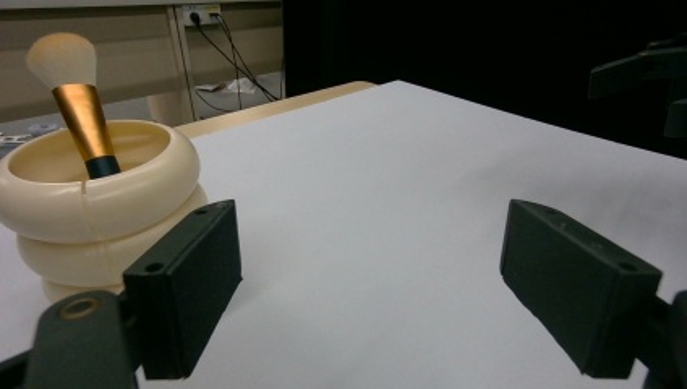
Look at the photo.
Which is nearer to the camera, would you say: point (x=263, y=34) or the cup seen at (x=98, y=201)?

The closer one is the cup seen at (x=98, y=201).

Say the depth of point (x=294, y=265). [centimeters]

27.5 cm, roughly.

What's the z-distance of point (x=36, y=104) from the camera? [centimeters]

Estimated at 126.0 cm.

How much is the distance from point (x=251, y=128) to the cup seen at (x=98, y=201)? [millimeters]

Looks like 311 mm.

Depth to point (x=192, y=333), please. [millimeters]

Estimated at 71 mm.

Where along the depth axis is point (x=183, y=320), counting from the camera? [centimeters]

I'd say 6.8 cm.

